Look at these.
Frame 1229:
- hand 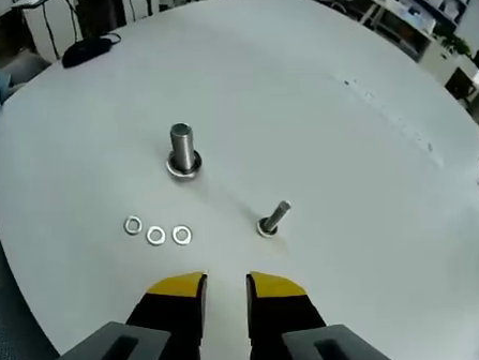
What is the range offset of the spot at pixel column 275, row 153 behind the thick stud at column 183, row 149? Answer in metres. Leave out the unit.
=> 0.072
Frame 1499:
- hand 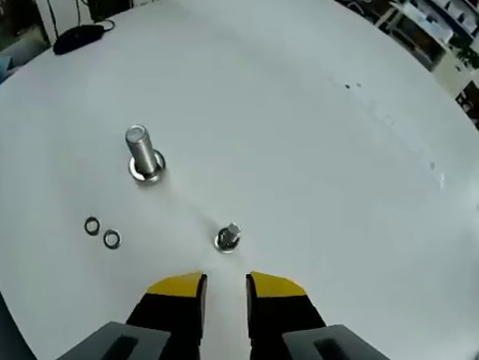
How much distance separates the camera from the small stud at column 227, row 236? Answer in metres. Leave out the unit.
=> 0.163
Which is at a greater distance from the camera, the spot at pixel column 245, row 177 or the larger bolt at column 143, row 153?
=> spot at pixel column 245, row 177
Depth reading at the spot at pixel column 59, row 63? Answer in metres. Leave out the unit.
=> 0.274
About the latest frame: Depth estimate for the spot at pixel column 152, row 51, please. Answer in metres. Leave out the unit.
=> 0.306
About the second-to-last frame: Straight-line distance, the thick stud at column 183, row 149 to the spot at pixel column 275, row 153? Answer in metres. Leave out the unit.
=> 0.117
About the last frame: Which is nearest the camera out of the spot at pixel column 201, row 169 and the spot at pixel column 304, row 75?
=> spot at pixel column 201, row 169
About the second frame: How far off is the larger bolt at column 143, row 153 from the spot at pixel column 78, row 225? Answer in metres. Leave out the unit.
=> 0.105
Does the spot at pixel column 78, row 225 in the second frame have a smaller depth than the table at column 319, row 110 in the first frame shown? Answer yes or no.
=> Yes
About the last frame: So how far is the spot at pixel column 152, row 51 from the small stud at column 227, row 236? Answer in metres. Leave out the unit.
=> 0.316
